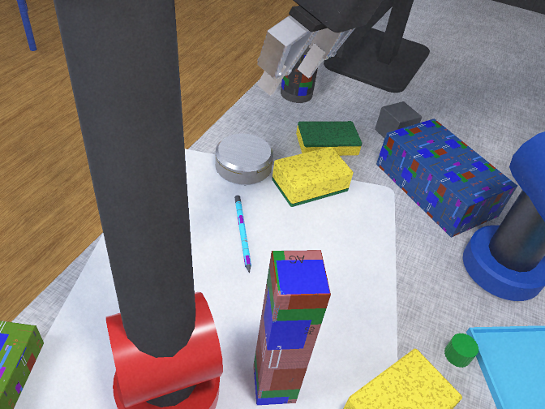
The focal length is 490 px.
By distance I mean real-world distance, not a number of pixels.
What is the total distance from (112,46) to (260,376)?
33.0 cm

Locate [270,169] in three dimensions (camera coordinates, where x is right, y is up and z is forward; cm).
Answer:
(-0.3, 5.2, 72.6)

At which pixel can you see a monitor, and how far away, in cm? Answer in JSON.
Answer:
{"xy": [387, 62], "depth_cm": 99.4}

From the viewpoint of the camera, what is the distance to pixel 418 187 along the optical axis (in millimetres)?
713

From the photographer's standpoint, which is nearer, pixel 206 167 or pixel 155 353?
pixel 155 353

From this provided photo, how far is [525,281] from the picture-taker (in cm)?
59.8

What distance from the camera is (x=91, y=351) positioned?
0.514 metres

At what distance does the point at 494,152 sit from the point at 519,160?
1.000 feet

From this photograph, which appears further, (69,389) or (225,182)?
(225,182)

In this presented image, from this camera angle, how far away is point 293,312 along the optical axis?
375 mm

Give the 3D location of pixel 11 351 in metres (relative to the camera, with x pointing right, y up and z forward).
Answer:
(-0.248, -0.140, 0.468)

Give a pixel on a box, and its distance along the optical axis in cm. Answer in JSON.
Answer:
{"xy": [289, 324], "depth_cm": 38.7}

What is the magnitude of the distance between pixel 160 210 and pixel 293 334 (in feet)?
0.538

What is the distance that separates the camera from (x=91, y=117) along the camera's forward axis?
10.33 inches

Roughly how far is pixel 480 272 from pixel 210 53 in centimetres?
185.5

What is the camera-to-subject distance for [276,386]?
0.466 metres

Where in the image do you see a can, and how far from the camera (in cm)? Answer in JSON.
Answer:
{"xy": [243, 159], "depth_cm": 70.3}

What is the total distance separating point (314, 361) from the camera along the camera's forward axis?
0.533 m

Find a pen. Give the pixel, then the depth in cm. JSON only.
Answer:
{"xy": [242, 233], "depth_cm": 64.1}

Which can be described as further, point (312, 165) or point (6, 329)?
point (312, 165)

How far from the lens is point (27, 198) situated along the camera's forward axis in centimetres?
149.6
